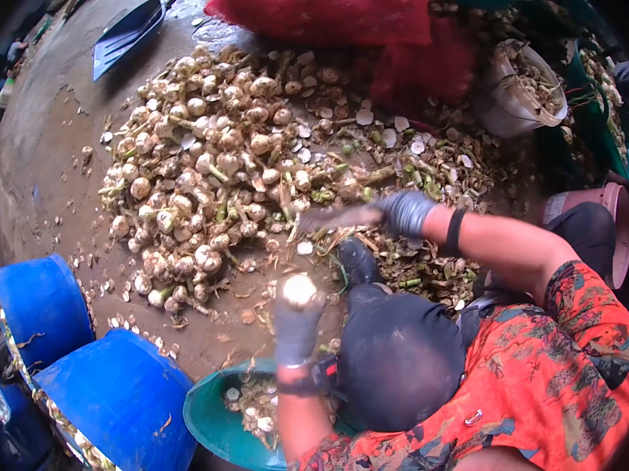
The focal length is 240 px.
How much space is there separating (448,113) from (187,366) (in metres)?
1.145

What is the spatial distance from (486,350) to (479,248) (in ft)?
0.535

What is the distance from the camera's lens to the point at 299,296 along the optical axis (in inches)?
13.03

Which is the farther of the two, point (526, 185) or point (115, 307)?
point (115, 307)

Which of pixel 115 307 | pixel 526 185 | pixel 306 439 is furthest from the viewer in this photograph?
pixel 115 307

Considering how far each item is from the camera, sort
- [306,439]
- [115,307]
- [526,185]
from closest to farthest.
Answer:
[306,439] < [526,185] < [115,307]

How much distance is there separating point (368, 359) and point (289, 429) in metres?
0.230

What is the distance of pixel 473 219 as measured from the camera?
0.312 m

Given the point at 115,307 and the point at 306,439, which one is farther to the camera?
the point at 115,307

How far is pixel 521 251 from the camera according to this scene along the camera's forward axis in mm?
243

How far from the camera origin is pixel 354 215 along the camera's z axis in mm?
441

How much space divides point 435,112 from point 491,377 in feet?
2.157

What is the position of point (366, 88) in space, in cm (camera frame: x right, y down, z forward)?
(13.9, -39.2, 54.9)

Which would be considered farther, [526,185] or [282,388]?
[526,185]

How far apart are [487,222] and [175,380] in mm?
896

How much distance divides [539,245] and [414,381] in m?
0.254

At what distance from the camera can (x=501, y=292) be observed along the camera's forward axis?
1.165ft

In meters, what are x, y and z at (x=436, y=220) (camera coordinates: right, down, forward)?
(0.198, -0.026, 0.359)

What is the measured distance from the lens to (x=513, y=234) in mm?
257

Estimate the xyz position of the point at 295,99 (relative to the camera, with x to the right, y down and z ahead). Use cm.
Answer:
(-4.9, -36.8, 58.1)

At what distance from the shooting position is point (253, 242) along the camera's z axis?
2.001 feet

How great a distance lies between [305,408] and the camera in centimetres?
30.4

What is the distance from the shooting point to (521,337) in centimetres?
15.7
